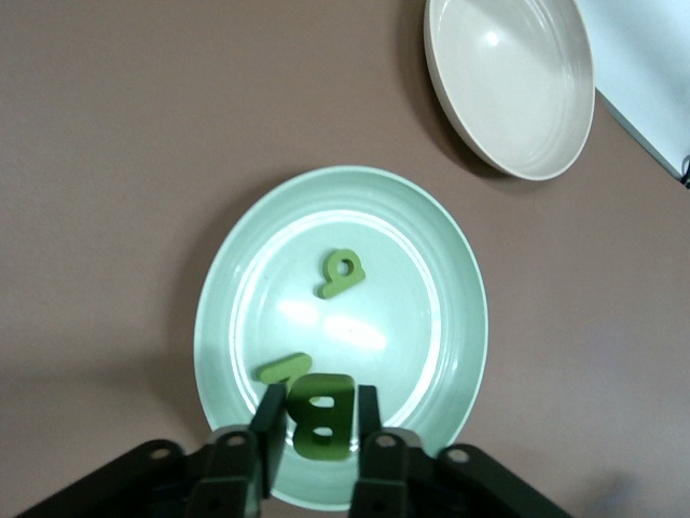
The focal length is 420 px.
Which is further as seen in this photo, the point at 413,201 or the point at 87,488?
the point at 413,201

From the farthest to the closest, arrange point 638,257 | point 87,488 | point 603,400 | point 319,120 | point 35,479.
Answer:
point 638,257, point 603,400, point 319,120, point 35,479, point 87,488

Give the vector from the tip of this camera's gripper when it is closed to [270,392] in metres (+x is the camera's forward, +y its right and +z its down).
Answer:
(-0.011, -0.019, -0.015)

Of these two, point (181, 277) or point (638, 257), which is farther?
point (638, 257)

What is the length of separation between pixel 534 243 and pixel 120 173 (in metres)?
0.321

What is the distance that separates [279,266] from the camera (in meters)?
0.241

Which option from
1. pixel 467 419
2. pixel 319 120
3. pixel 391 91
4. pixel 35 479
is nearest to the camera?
pixel 35 479

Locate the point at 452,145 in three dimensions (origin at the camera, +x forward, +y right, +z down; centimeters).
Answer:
(32.4, 8.1, -9.2)

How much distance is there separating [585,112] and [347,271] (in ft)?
0.945

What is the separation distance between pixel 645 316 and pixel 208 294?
0.469 m

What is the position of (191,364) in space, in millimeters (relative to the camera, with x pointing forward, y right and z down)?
(222, -84, 53)

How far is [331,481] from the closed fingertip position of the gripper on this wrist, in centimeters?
10.5

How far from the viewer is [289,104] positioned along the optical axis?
0.257 metres

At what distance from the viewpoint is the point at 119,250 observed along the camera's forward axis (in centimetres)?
20.7

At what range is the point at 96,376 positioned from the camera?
19.9cm

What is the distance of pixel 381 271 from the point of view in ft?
0.904

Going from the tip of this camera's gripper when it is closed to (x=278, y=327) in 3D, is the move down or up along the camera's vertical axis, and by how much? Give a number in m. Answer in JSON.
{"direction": "up", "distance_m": 0.025}

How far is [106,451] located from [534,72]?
1.380 feet

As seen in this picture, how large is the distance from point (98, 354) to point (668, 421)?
1.863ft

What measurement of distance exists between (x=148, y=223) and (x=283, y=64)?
0.417ft

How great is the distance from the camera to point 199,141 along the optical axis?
22.9cm

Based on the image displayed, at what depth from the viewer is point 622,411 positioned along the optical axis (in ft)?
1.387

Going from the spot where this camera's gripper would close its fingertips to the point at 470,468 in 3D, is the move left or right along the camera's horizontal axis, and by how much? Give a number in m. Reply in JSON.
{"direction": "right", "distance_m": 0.041}

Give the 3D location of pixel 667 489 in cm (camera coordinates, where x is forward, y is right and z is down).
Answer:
(45.9, 35.3, 24.9)

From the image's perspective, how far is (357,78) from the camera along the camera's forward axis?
0.283 metres

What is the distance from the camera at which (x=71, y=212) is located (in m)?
0.198
